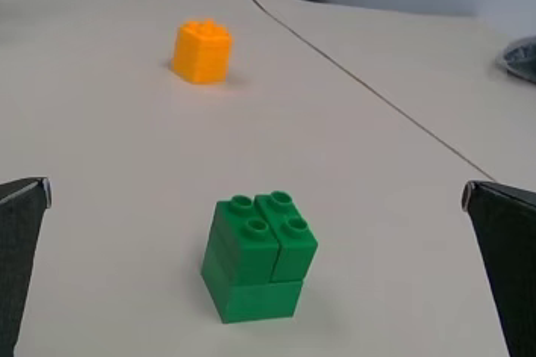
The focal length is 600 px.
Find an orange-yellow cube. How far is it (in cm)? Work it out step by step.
Position in the image: (203, 47)
Edge pixels: (196, 83), (208, 20)
Size in pixels = sqrt((208 - 196)**2 + (83 - 20)**2) = 64 px
Real size ~ 4.8 cm
Depth = focal length * real size / size in pixels = 600 * 4.8 / 64 = 45.0 cm
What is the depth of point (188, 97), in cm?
42.6
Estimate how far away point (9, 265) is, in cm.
8.4
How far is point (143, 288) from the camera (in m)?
0.242
